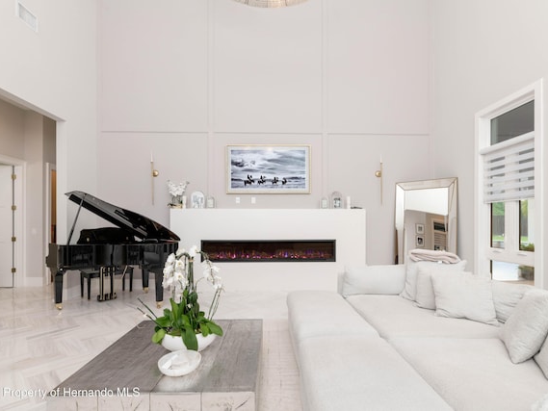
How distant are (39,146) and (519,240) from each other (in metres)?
7.35

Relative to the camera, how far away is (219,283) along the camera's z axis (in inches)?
84.2

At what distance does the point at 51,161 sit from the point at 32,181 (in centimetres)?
49

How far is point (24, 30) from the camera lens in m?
4.11

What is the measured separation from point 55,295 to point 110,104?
324cm

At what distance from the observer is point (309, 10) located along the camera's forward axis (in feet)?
19.3

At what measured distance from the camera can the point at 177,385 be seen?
167 cm

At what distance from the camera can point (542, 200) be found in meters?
3.43

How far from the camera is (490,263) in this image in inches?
178

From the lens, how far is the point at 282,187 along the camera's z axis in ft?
19.3

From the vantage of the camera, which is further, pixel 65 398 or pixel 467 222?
pixel 467 222

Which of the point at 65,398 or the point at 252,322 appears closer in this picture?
the point at 65,398

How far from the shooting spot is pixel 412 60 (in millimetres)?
5945

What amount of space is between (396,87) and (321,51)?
146cm

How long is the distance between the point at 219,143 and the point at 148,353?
428 centimetres

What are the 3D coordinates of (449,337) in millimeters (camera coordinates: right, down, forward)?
(1197, 901, 2308)

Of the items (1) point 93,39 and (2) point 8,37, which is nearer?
(2) point 8,37

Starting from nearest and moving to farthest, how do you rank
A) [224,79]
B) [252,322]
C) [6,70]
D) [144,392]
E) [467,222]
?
[144,392] < [252,322] < [6,70] < [467,222] < [224,79]

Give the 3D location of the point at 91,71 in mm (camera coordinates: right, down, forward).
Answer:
(-3046, -2227, 5596)

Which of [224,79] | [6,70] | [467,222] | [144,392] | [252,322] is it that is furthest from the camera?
[224,79]

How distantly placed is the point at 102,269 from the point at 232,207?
221cm

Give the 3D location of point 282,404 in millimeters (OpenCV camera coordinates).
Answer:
(54, 1253, 2119)

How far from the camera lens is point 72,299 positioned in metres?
4.88
